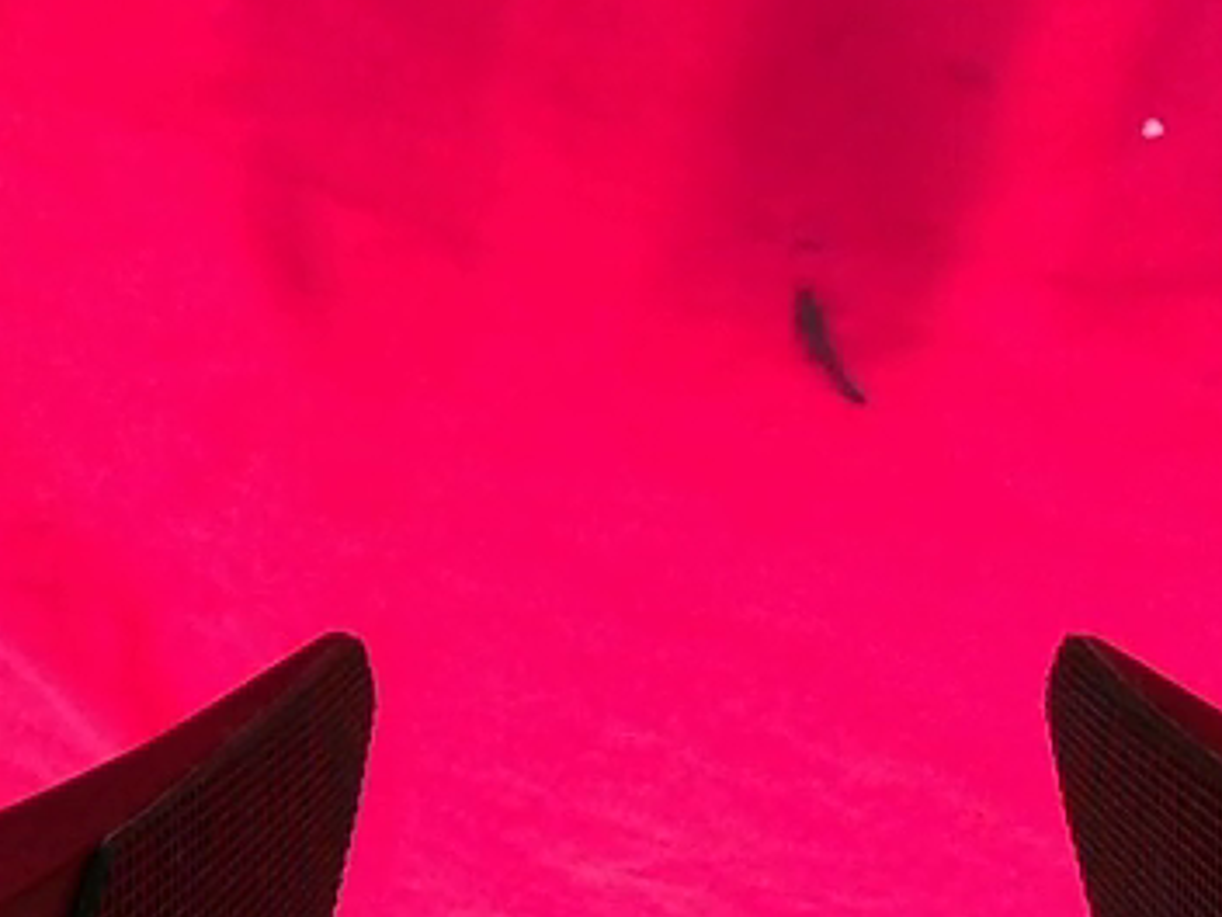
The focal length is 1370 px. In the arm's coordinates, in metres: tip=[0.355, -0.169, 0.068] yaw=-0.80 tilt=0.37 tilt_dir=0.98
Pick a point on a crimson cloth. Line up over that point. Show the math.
Crimson cloth: pixel (282, 154)
Spot straight below the gripper: (738, 453)
Offset right in the image ≈ -0.061 m
Offset up in the image ≈ 0.042 m
Image right, in the arm's axes = (cos(yaw), sin(yaw)) = (cos(-0.80), sin(-0.80)) = (0.697, -0.717)
Image up, in the arm's axes = (-sin(yaw), cos(yaw)) = (0.717, 0.697)
Move = offset right × image right + offset up × image up = -0.061 × (0.697, -0.717) + 0.042 × (0.717, 0.697) = (-0.012, 0.073) m
Target = tip + move = (0.355, -0.169) + (-0.012, 0.073) = (0.343, -0.096) m
Length of the move = √((-0.012)² + 0.073²) = 0.074 m
Lined up before the move (within 0.02 m)? 0.074 ≥ 0.02, so no
